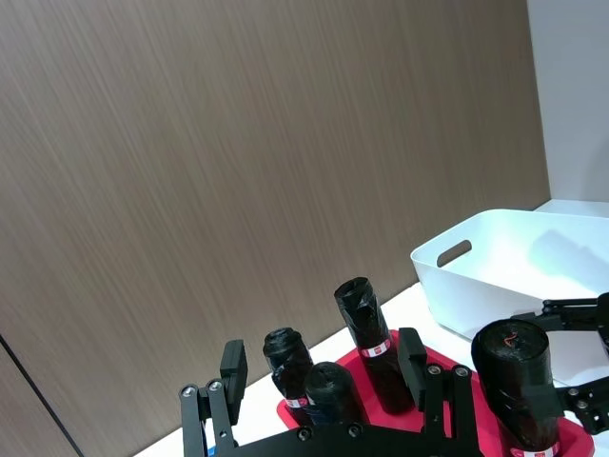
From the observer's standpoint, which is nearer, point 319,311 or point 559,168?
point 319,311

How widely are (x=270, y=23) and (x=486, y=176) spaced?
1.645ft

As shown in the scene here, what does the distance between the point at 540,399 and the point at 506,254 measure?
1.335ft

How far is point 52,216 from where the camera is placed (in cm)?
43.3

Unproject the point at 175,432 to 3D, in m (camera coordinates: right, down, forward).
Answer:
(-0.185, 0.295, 0.524)

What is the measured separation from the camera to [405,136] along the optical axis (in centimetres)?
64.4

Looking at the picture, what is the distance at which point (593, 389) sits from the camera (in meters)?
0.211

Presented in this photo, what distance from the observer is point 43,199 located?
42.6 centimetres

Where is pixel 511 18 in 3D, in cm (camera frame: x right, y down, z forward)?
(39.4, -39.4, 71.3)

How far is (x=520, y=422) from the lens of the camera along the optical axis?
26.3cm

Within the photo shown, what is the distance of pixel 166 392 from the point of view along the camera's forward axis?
1.688 feet

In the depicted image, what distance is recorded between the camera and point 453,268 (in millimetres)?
606

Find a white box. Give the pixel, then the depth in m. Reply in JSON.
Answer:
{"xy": [504, 276], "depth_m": 0.607}

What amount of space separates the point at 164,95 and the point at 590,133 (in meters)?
0.770

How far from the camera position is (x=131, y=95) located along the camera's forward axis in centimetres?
45.4

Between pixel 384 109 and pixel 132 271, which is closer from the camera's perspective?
pixel 132 271

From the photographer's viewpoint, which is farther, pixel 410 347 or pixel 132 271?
pixel 132 271

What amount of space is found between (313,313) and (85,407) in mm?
334
